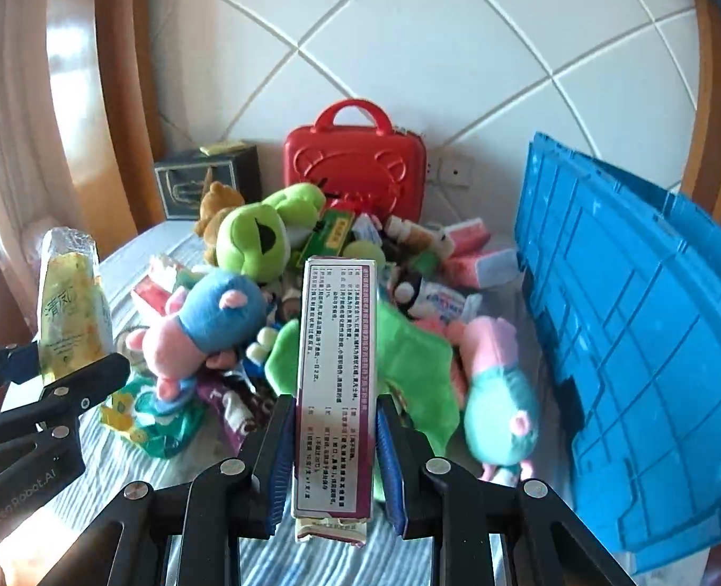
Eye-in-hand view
- Of the two, pixel [319, 105] and pixel [442, 380], which is closest to the camera?
Options: pixel [319, 105] | pixel [442, 380]
- pixel [442, 380]
- Identify the one closer to the camera: pixel [164, 446] or pixel [344, 101].
Options: pixel [164, 446] | pixel [344, 101]
- pixel [164, 446]
- camera to pixel [272, 141] distance pls
Options: 71 cm | 50 cm
- 71 cm
- What's the distance to pixel [374, 71] from the camera position?
Options: 291 cm | 633 cm | 61 cm | 133 cm
- 61 cm
- What is the true 3D distance from pixel [374, 71] to pixel [442, 380]?
Options: 31 cm | 65 cm | 137 cm
- 65 cm
- what is distance of pixel [336, 426] to the camera
Options: 11 cm | 3 cm | 5 cm | 22 cm
- 11 cm
- Please give distance of pixel [344, 101] from pixel [272, 141].
Options: 32 cm | 16 cm | 23 cm | 45 cm
- 23 cm
